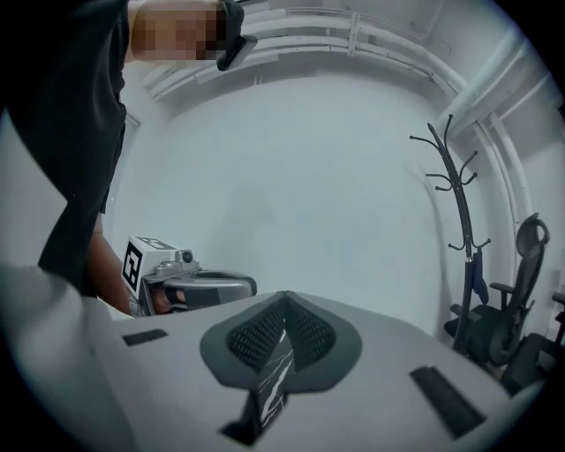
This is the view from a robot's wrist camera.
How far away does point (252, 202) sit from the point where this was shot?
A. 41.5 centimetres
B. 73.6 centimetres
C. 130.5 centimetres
B

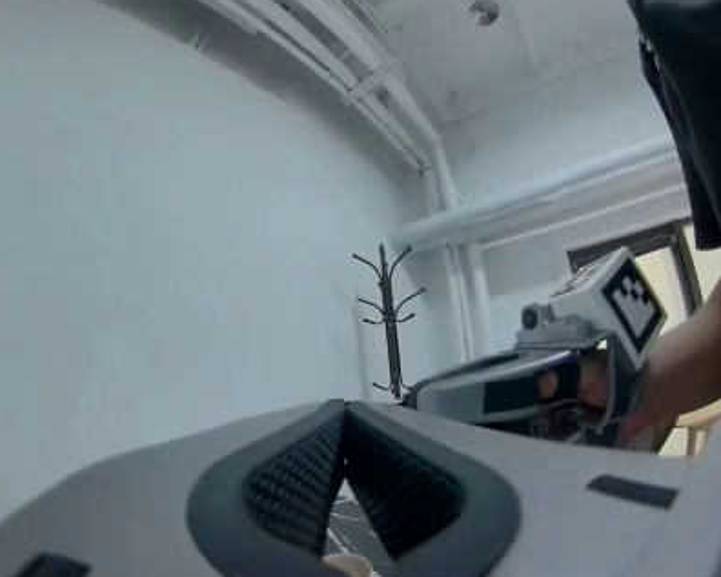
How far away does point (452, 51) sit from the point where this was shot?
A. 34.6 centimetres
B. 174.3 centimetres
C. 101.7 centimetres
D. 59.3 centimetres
B

